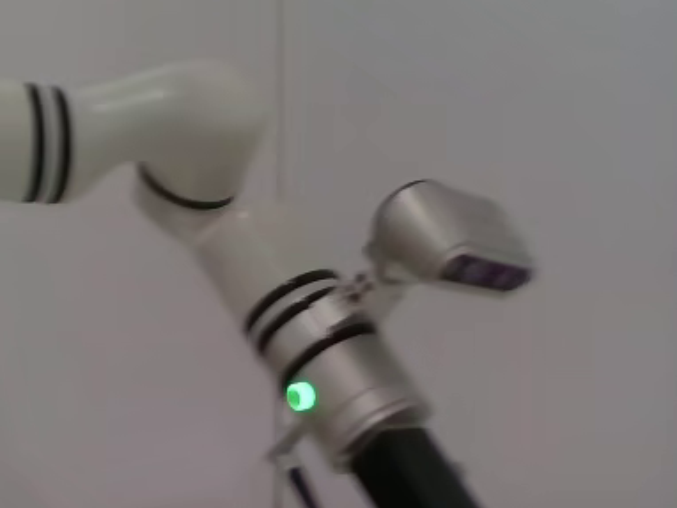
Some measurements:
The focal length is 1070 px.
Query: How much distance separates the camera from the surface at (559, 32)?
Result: 0.845m.
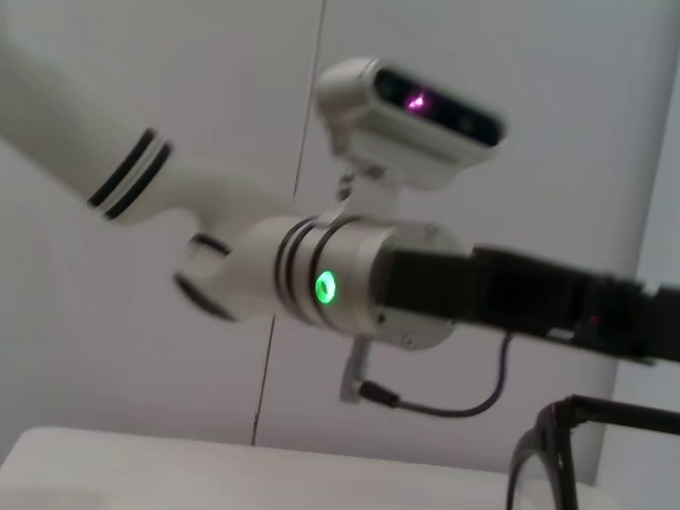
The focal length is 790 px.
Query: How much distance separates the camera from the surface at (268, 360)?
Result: 0.792m.
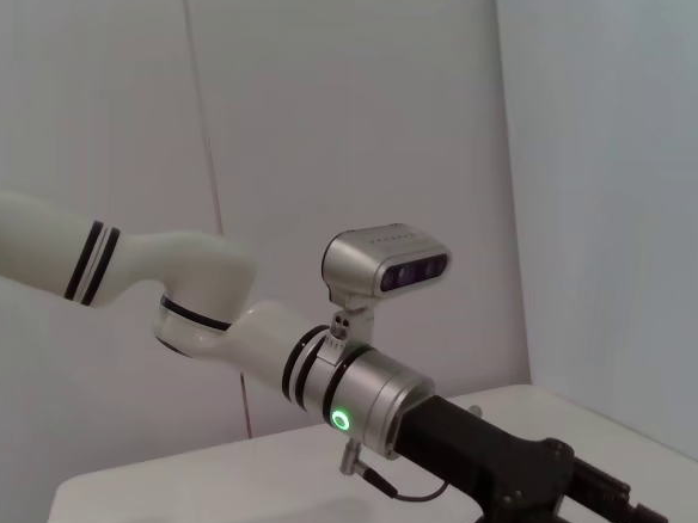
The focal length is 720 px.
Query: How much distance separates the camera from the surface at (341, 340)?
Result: 0.459m.
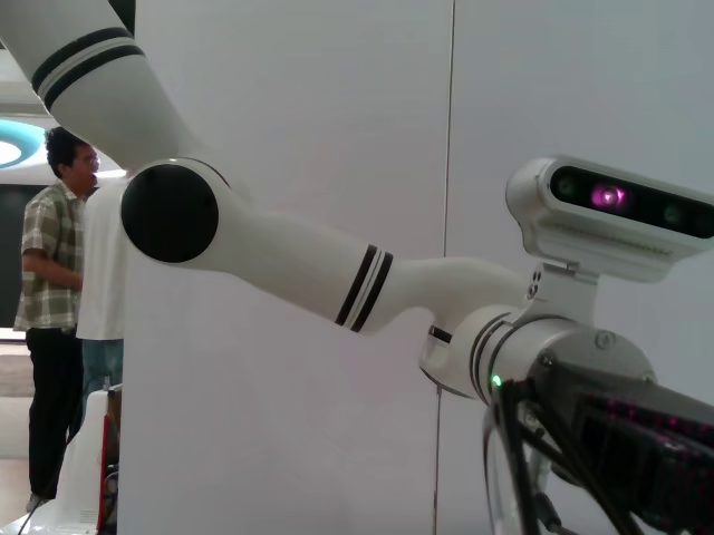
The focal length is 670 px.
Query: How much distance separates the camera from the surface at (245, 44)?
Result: 0.768m.
